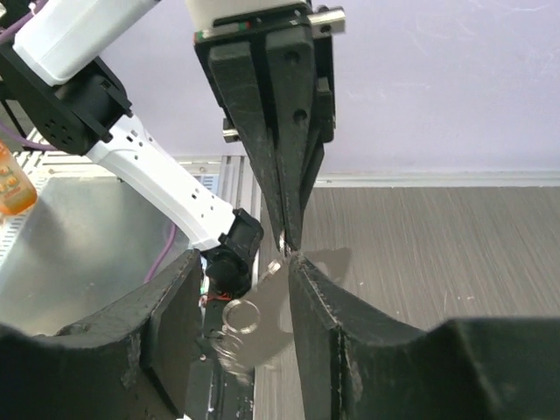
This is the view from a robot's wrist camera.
Q: What's the camera depth reading for the point at 84,333? Answer in a sentence.
A: It's about 6.7 centimetres away.
Q: What distance is the point at 29,103 from the camera at? Tell me briefly.
A: Depth: 36.9 centimetres.
Q: Out of the point at 132,235 and the point at 457,136, which one is the farther away? Answer in a sentence.
A: The point at 457,136 is deeper.
Q: Kindly provide the distance between the point at 29,103 and the point at 84,333. Tell me briefly.
A: About 39.8 centimetres.
Q: does the point at 327,395 sit closer to the lens than the point at 391,21 does
A: yep
Q: How far is the point at 391,21 to the point at 132,235? Answer in a sentence.
A: It comes to 57.3 centimetres.
Q: Measure how far the point at 457,136 and the point at 279,227 are from each other. Answer in a sentence.
A: It's about 68.4 centimetres.
